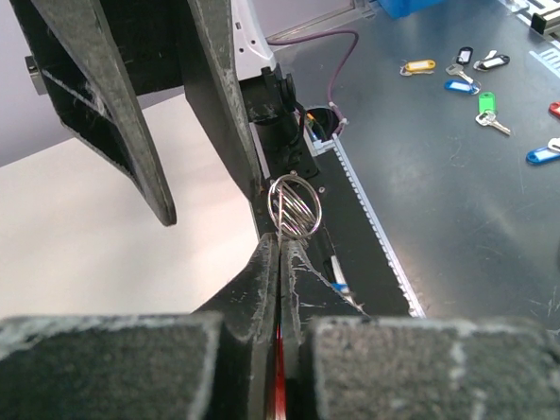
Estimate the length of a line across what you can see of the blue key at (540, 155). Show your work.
Physical span ≈ 3.7 cm
Edges: (527, 160), (556, 151)
Apparent span = √((556 − 527)² + (160 − 151)²) = 30 px
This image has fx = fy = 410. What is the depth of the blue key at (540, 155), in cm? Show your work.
Depth = focal length × physical span / apparent span = 410 × 3.7 / 30 = 50.6 cm
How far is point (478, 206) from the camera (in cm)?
50.9
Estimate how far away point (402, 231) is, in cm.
51.8
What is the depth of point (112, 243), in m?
0.648
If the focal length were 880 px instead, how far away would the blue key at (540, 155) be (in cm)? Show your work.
Depth = focal length × physical span / apparent span = 880 × 3.7 / 30 = 108.5 cm
